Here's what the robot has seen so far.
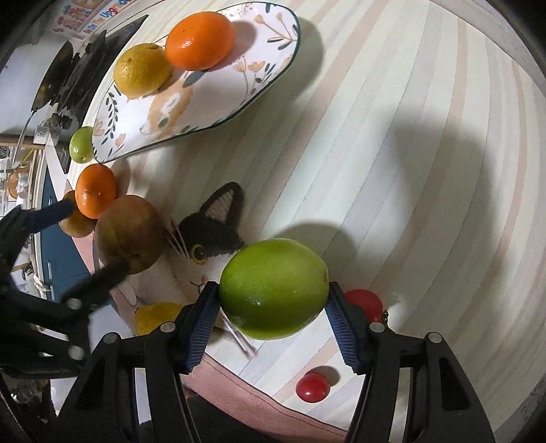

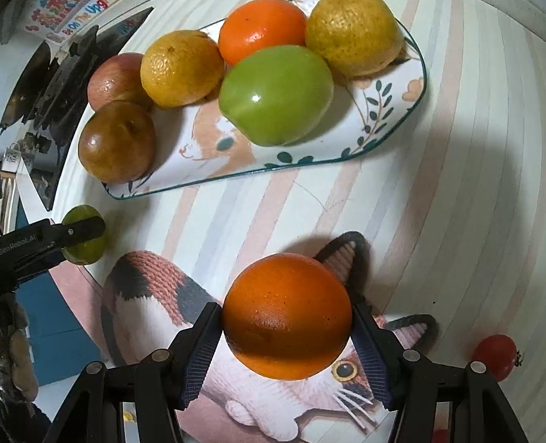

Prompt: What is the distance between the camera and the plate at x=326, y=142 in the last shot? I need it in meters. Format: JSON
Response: {"answer_m": 0.128}

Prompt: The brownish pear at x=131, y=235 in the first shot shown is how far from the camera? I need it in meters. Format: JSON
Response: {"answer_m": 0.126}

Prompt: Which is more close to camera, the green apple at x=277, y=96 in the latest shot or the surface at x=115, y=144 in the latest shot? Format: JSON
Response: {"answer": "green apple at x=277, y=96 in the latest shot"}

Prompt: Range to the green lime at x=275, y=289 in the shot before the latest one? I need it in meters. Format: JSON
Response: {"answer_m": 0.088}

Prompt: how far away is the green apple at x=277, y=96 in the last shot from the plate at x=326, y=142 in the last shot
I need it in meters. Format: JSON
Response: {"answer_m": 0.040}

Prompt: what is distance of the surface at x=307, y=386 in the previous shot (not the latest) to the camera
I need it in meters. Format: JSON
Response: {"answer_m": 0.123}

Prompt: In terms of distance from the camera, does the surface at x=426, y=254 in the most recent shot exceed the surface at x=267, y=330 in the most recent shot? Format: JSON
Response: {"answer": true}

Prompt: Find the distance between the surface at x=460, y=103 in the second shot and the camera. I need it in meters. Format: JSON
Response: {"answer_m": 0.116}

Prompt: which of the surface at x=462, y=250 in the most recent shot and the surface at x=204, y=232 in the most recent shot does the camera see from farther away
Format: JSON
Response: {"answer": "surface at x=204, y=232 in the most recent shot"}

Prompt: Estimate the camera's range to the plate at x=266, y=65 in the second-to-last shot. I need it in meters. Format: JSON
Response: {"answer_m": 0.124}

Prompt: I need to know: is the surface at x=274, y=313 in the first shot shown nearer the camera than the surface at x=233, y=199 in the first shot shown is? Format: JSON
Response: {"answer": true}

